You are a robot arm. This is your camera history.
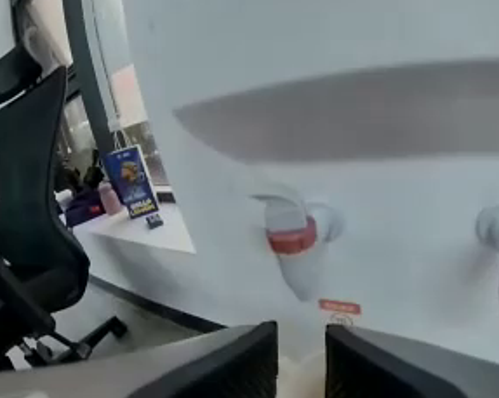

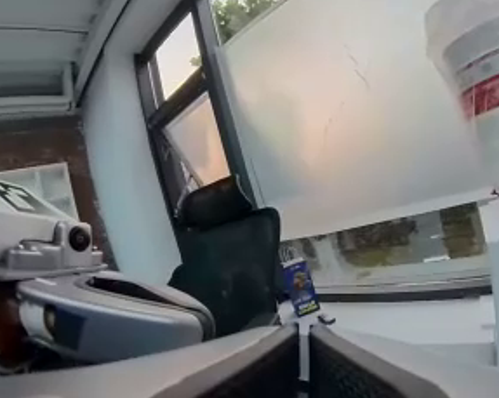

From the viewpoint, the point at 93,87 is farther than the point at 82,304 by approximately 2.296 m.
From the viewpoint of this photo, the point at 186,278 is 1.174 m away.
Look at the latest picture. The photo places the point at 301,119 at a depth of 1.288 m.
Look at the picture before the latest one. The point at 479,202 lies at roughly 0.105 m from the camera.
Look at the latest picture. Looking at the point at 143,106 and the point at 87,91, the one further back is the point at 87,91.
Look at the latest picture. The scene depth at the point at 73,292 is 0.127 m.
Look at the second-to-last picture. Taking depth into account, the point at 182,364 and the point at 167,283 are 0.900 m apart.
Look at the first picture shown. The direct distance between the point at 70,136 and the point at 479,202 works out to 2.124 m.
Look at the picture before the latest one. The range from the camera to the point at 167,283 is 0.889 m.
